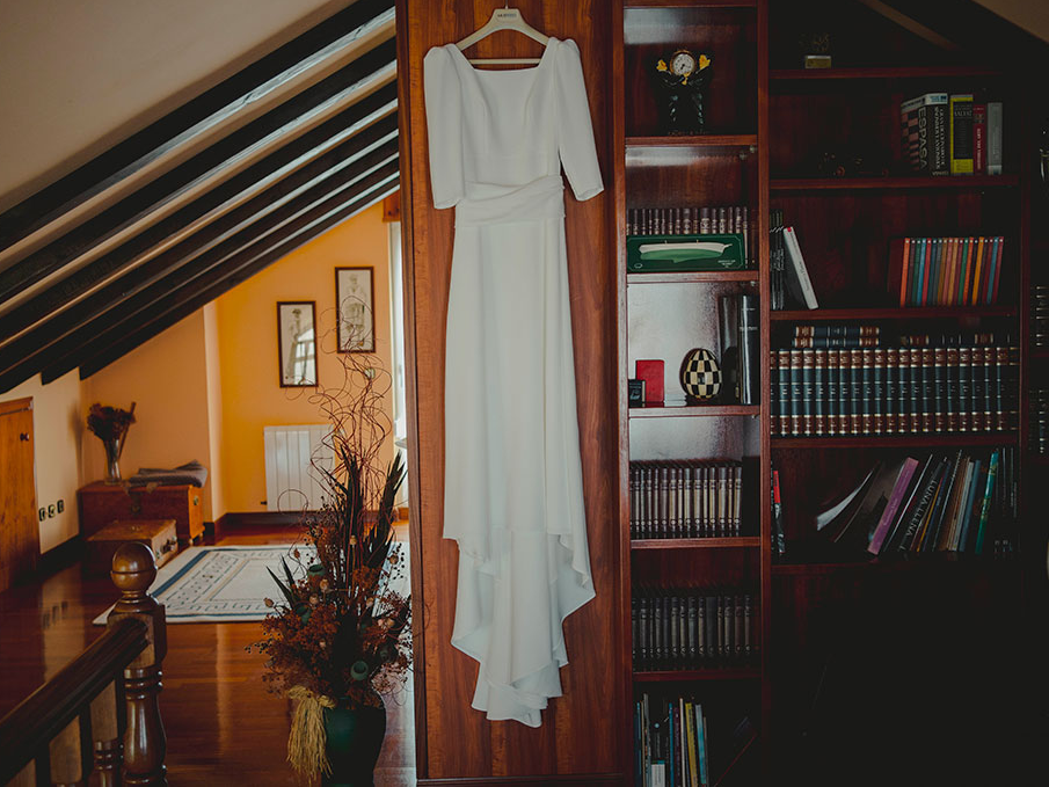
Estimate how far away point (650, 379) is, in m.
2.85
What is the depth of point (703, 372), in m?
2.76
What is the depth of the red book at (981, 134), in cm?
281.4
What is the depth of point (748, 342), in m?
2.66
